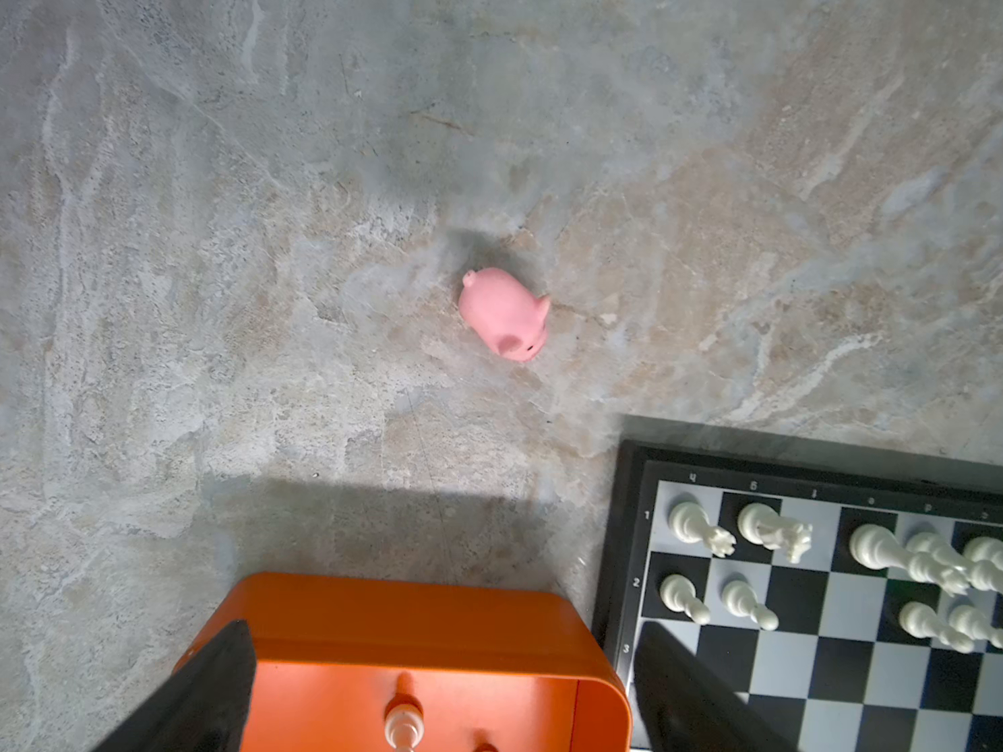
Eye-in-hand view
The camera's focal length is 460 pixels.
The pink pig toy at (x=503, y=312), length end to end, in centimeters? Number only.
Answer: 4.3
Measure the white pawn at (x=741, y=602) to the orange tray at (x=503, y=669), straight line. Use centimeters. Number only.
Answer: 12.7
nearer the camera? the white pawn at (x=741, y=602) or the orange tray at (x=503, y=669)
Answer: orange tray
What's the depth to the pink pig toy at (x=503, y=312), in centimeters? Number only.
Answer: 20.1
